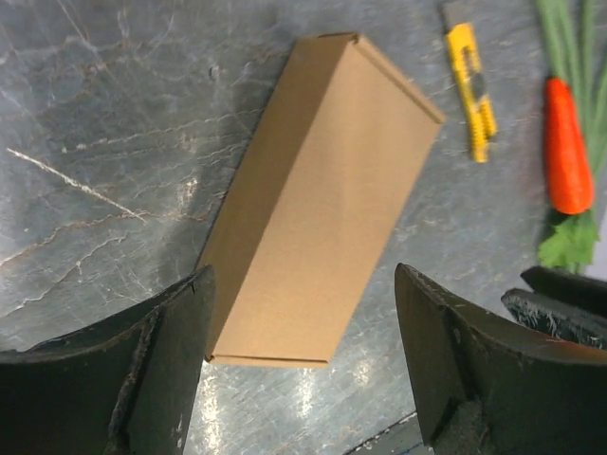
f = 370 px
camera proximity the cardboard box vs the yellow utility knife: the cardboard box
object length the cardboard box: 0.180 meters
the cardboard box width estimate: 0.101 meters
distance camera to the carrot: 0.412 meters
